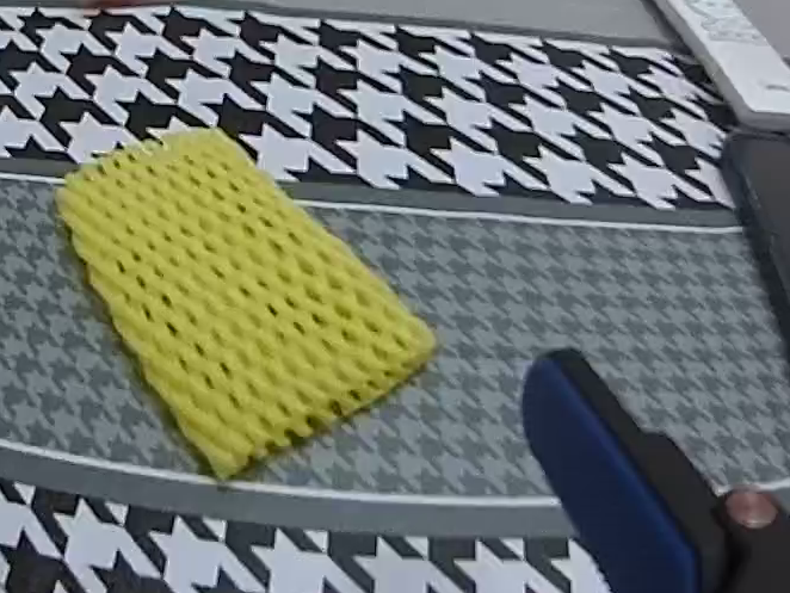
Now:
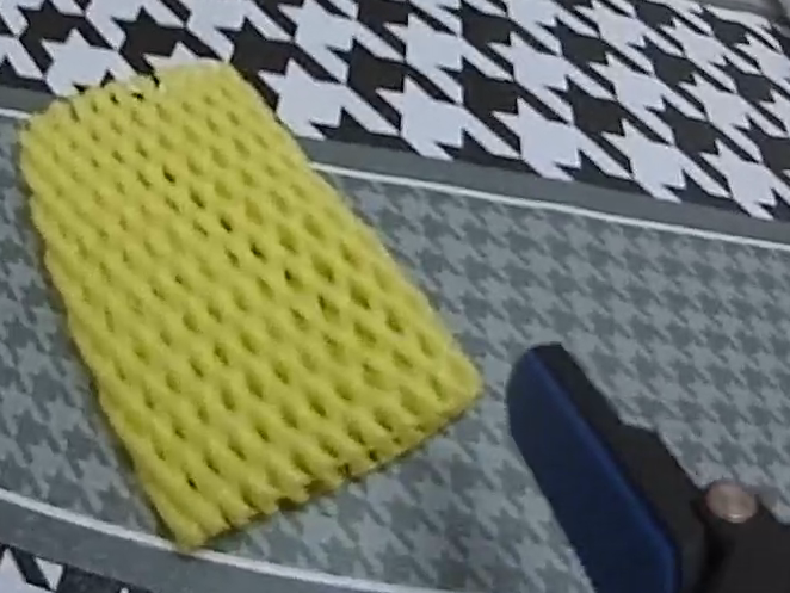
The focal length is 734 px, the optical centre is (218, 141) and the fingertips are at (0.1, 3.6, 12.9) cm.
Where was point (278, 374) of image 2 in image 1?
[281, 340]
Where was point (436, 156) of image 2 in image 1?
[386, 187]
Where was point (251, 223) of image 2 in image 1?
[248, 239]
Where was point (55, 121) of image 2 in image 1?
[85, 176]
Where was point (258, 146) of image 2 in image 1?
[247, 185]
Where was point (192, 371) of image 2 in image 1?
[216, 343]
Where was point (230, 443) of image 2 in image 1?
[250, 391]
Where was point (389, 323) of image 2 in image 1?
[359, 301]
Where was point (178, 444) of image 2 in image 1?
[210, 394]
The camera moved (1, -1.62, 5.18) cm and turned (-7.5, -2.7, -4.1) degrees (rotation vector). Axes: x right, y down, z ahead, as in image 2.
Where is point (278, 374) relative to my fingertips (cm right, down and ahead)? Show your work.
In image 1: (281, 340)
Lens distortion: small
Without the rotation = (281, 340) rotated by (7.5, 2.7, 4.1) degrees = (303, 246)
Disparity in y = 246 - 374 = -128 px
Pixels from centre = 246 - 141 = 105 px
Depth = (focal length * move down - pixels from centre * move ahead) / disparity = (734 * (-1.62) - 105 * 5.18) / (-128) = (-1189.08 - 543.9) / (-128) = -1732.98 / (-128) = 13.5 cm
Right of the camera = (x - centre x) * depth / focal length = (278 - 218) * 13.5 / 734 = 1.1 cm
Down from the camera = (y - centre y) * depth / focal length = (374 - 141) * 13.5 / 734 = 4.3 cm
Offset = (right, down, depth) - fingertips = (1.1, 4.3, 13.5) - (0.1, 3.6, 12.9) = (1.0, 0.7, 0.6) cm
Would closing now pinch that exact spot? yes
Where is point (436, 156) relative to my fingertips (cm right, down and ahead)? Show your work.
In image 1: (386, 187)
Lens distortion: small
Without the rotation = (386, 187) rotated by (7.5, 2.7, 4.1) degrees = (422, 104)
Disparity in y = 104 - 156 = -52 px
Pixels from centre = 104 - 141 = -37 px
Depth = (focal length * move down - pixels from centre * move ahead) / disparity = (734 * (-1.62) - (-37) * 5.18) / (-52) = (-1189.08 - (-191.66)) / (-52) = -997.42 / (-52) = 19.2 cm
Right of the camera: about 5.9 cm
Down from the camera: about 0.4 cm
Offset = (right, down, depth) - fingertips = (5.9, 0.4, 19.2) - (0.1, 3.6, 12.9) = (5.8, -3.2, 6.3) cm
Would closing now pinch that exact spot? no
